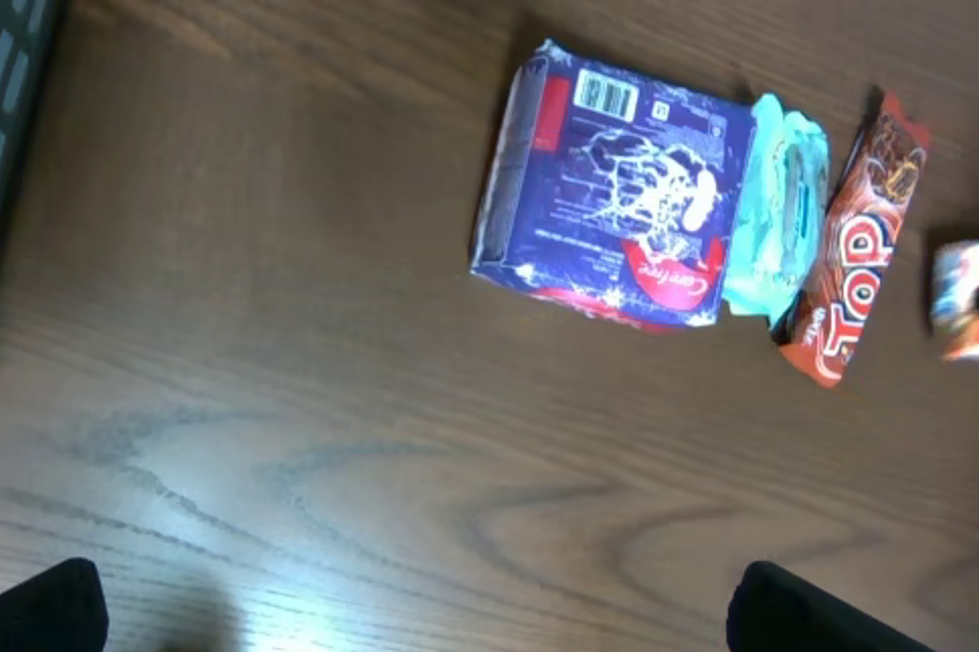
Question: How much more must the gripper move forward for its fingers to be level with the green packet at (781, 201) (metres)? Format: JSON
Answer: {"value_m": 0.301}

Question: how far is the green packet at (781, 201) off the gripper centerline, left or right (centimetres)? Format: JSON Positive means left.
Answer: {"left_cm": -20.7}

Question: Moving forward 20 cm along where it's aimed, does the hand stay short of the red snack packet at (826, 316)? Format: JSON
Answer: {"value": true}

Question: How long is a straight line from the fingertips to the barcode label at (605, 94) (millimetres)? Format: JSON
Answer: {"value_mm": 303}

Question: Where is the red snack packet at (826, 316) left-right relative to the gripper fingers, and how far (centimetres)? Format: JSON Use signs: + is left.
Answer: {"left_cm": -25.2}

